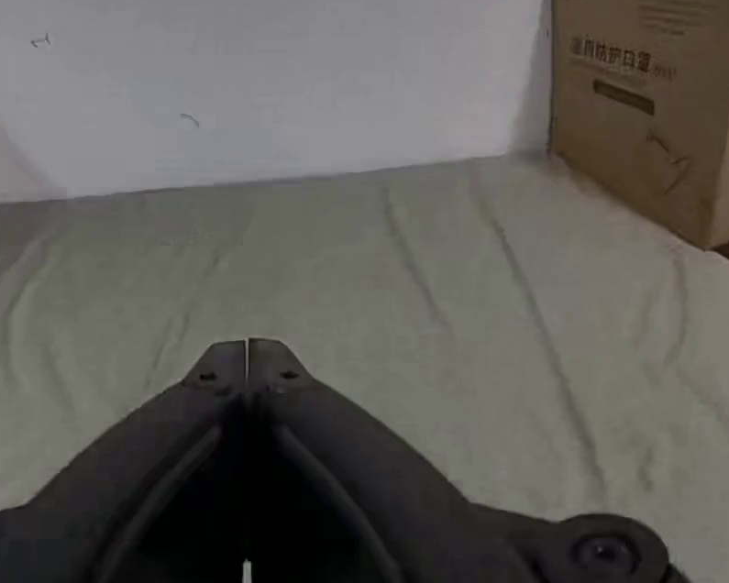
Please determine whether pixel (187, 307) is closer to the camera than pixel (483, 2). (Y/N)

Y

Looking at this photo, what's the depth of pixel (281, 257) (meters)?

Roughly 0.888 metres from the viewpoint.

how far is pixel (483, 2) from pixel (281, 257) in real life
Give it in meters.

Just about 0.789 metres.

